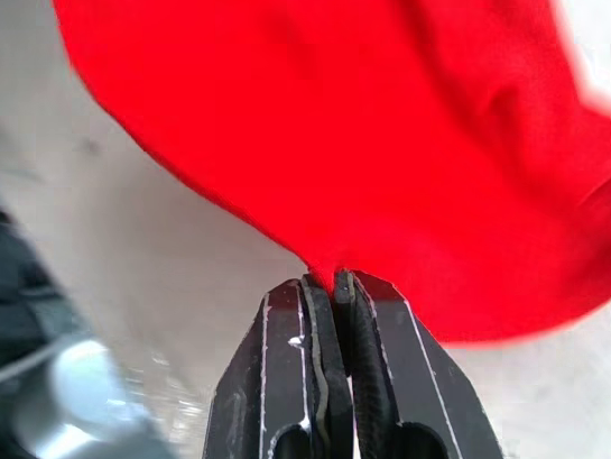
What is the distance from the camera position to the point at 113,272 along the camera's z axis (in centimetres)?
20.4

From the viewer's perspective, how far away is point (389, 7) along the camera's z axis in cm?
19.0

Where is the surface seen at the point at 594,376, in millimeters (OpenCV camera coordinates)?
(116, 59, 178)

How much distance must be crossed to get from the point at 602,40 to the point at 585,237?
102 millimetres

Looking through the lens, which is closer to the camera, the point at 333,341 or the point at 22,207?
the point at 333,341

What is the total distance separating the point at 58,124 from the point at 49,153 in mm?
16

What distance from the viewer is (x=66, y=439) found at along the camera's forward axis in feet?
1.06

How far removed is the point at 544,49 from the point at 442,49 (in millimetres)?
45

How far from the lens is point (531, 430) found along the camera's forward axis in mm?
174

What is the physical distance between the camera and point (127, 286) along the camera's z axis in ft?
0.66

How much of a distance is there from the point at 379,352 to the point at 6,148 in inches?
9.29

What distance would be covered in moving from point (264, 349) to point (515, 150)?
15.6 centimetres

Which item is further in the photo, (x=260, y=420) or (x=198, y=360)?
(x=198, y=360)

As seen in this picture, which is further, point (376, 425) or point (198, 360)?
point (198, 360)

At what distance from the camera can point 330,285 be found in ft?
0.29

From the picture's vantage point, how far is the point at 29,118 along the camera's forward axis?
224mm

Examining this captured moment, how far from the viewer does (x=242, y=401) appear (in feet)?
0.19

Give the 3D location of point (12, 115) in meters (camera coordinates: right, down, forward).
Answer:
(-0.155, -0.061, 0.225)

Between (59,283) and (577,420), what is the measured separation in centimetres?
23.3

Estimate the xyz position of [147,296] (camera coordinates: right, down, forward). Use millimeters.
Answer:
(-74, 31, 200)

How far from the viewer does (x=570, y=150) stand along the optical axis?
0.18 m
